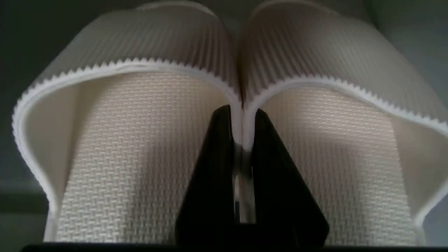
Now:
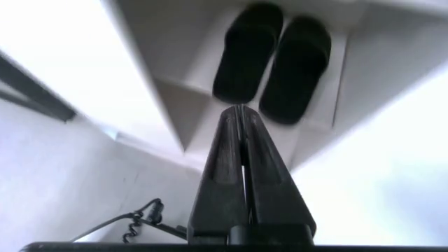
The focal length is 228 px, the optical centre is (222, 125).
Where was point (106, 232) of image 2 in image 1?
out of view
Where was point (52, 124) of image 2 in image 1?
out of view
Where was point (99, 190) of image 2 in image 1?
out of view
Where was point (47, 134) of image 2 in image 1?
out of view
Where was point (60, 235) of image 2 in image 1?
out of view
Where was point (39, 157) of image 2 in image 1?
out of view
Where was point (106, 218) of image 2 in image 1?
out of view
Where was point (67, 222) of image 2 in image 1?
out of view
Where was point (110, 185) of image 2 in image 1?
out of view
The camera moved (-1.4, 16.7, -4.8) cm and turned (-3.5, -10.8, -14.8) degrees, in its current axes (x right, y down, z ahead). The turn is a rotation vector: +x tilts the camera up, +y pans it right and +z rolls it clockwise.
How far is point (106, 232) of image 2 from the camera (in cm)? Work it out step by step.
Match in image 1: out of view, so can't triangulate
Depth: about 71.2 cm
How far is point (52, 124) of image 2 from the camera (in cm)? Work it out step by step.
Match in image 1: out of view, so can't triangulate
Depth: about 83.0 cm
